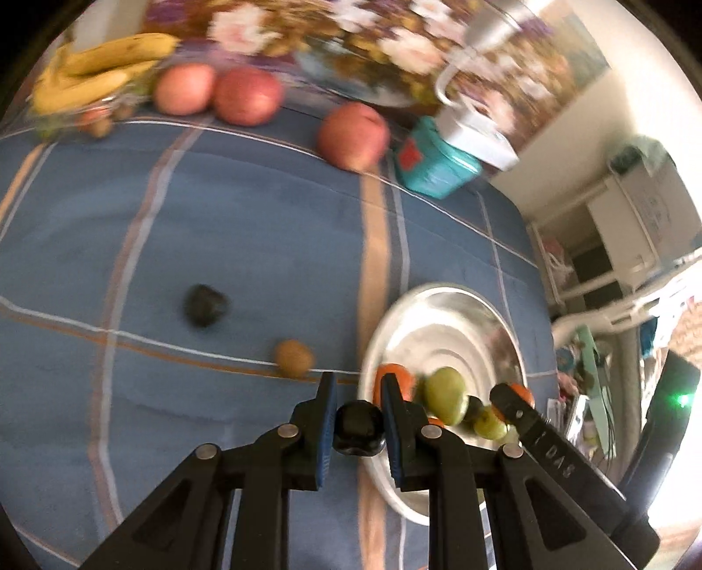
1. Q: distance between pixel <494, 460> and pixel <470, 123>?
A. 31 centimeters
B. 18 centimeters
A
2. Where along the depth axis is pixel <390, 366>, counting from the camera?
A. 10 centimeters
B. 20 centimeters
B
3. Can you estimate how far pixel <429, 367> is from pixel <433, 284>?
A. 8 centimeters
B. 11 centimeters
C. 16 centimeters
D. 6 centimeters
A
